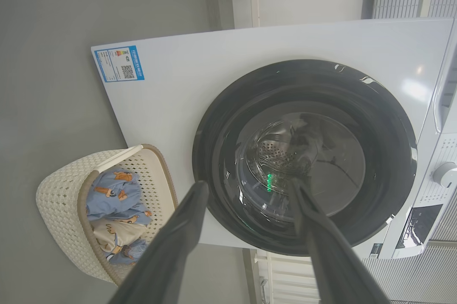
Q1. Image-space vertical direction needed to move the basket at (62, 191) onto the blue label sticker: up or down?
A1. up

Q2. Is the blue label sticker narrow enough to fit in a gripper that opens to 10 centimeters? (yes/no)
A2. Yes

Q3. In the image, should the light blue garment at (115, 190) move up or down to reach the blue label sticker?
A3. up

Q4. Which horizontal direction should the blue label sticker be moved so that it is in the centre of the image, not off to one side?
A4. right

Q5. Which way, right or left, should the light blue garment at (115, 190) be shifted to be centred horizontally in the image?
A5. right

Q6. which way should the basket at (62, 191) move sideways to be horizontally centered in the image? one word please.
A6. right

